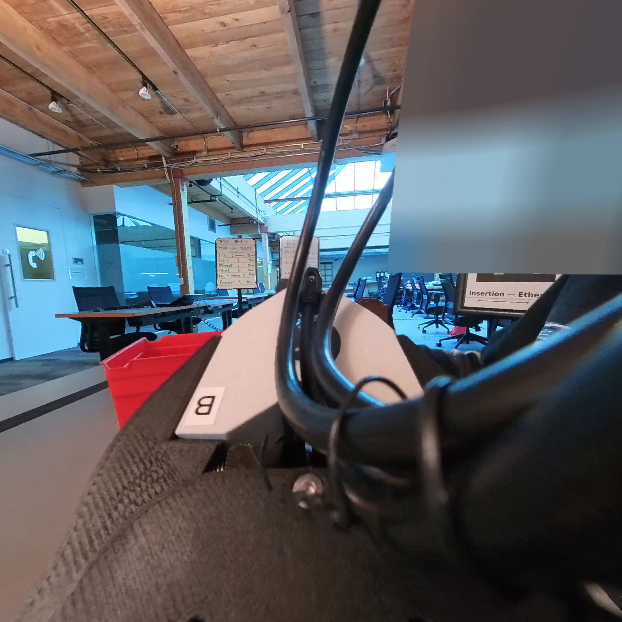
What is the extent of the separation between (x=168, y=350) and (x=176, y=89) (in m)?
4.280

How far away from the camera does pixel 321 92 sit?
347.9 cm

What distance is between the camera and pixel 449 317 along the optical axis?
3869 millimetres

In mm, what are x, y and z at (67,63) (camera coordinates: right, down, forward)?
(-2592, -2630, 2775)

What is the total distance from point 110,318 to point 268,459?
2.790 m

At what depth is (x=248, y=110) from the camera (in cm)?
378.8

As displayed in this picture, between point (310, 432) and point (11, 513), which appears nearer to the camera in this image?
point (310, 432)

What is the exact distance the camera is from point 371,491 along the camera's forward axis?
0.049 m

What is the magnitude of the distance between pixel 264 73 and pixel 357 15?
163.18 inches

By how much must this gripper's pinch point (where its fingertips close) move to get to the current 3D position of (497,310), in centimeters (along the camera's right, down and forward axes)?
(45.7, 0.9, 49.5)

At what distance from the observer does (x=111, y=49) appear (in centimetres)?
276.4

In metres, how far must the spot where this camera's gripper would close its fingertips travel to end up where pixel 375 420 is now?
0.097

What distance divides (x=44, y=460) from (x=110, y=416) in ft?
0.360

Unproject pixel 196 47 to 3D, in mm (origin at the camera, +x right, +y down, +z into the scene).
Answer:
(-1219, -2809, 2785)

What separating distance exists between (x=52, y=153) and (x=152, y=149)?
1355mm

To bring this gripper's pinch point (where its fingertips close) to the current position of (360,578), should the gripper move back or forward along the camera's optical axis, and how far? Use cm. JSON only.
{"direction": "back", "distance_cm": 10.4}

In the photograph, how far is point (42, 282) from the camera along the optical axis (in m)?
4.145

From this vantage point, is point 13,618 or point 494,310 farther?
point 494,310

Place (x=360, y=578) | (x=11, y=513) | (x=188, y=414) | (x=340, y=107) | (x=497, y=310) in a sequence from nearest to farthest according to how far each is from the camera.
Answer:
(x=360, y=578)
(x=188, y=414)
(x=340, y=107)
(x=11, y=513)
(x=497, y=310)

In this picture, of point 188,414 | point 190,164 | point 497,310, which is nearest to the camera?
point 188,414

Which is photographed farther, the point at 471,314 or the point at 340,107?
the point at 471,314

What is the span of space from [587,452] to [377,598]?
0.114 feet

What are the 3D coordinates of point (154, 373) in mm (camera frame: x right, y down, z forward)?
(-221, 87, 367)

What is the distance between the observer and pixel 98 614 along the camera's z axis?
37 mm

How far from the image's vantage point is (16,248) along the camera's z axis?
12.573 ft

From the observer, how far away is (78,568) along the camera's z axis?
43mm

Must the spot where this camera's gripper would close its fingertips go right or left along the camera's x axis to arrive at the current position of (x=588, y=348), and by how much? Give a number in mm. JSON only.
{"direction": "right", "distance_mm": 37}
